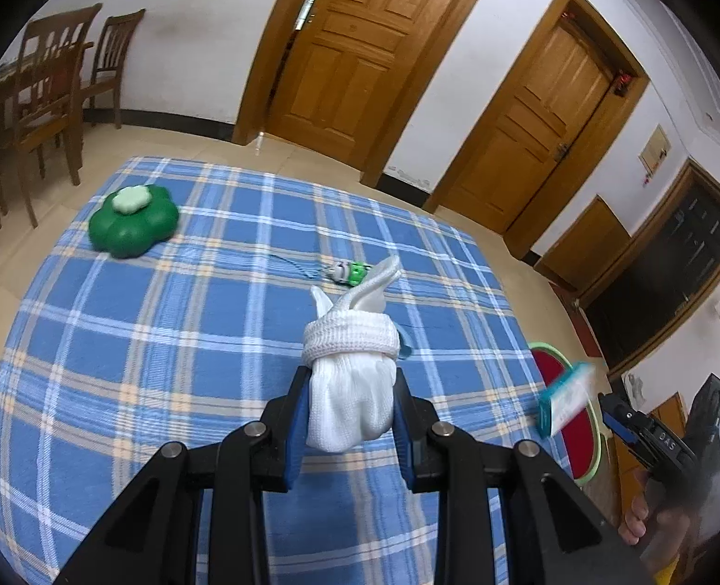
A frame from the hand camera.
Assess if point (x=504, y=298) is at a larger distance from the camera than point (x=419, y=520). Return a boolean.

True

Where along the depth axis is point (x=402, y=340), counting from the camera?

About 0.251 meters.

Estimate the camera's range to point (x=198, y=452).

About 0.063 meters from the camera.

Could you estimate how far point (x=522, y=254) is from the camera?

About 2.064 meters from the camera.

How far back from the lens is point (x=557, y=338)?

1.586 meters.

